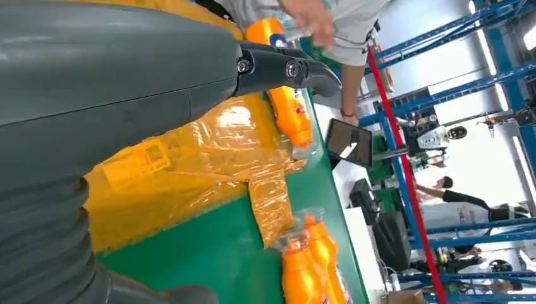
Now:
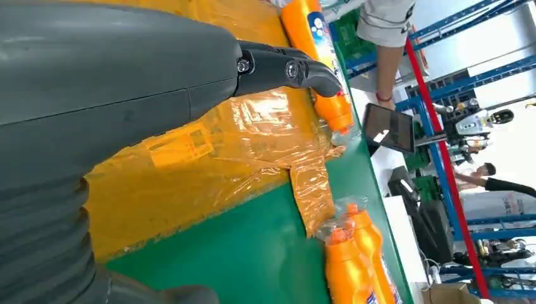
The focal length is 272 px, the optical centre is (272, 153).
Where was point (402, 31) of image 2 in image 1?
[363, 51]
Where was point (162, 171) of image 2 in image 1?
[115, 186]
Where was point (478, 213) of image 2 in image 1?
[436, 223]
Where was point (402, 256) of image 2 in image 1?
[361, 264]
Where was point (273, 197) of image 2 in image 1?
[230, 209]
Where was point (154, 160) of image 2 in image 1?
[107, 175]
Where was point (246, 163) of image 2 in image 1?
[204, 176]
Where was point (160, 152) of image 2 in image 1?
[114, 168]
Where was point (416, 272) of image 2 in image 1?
[372, 280]
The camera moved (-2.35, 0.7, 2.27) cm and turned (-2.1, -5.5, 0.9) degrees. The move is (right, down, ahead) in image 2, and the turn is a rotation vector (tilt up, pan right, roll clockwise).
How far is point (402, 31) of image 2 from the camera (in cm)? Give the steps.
Match in image 1: (363, 51)
Lens distortion: small
Corrected for the turn = (363, 51) rotated by (2.1, 5.5, -0.9) degrees = (393, 34)
Parallax in x = 393 − 402 = -9 px, too small to triangulate
Estimated depth ≈ 88.7 cm
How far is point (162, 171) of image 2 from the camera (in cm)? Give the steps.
Match in image 1: (115, 186)
Lens distortion: small
Corrected for the turn = (115, 186) rotated by (2.1, 5.5, -0.9) degrees = (149, 177)
Parallax in x = 149 − 162 = -13 px
Pixels from centre = 149 − 272 = -123 px
Depth = (focal length × move right − pixels from centre × move ahead) / parallax = (272 × (-2.35) − (-123) × 2.27) / (-13) = (-639.2 − (-279.21)) / (-13) = -359.99 / (-13) = 27.7 cm
